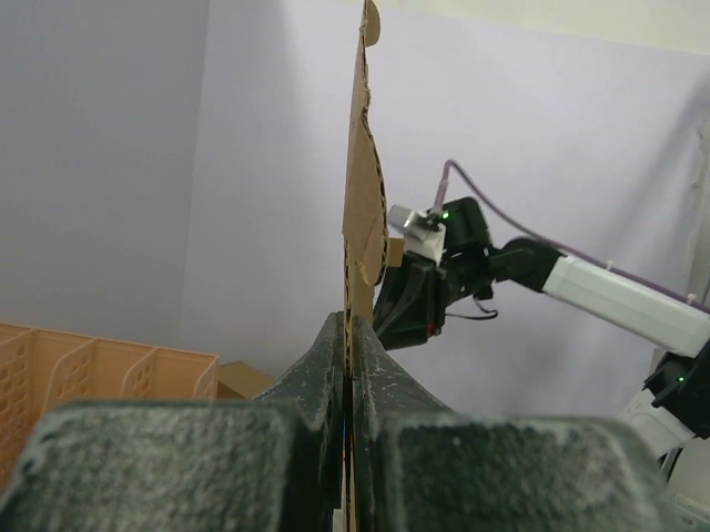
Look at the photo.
Under 0.09m from the camera, the spot at (563, 435)? Reply YES or NO. YES
how far the spot at (91, 61) from the spot at (210, 91) Close to 0.284m.
What's the distance from my viewpoint to the spot at (162, 218)? Approximately 0.870m.
I want the one farther from the camera, the spot at (210, 91) or the spot at (91, 61). The spot at (210, 91), by depth.
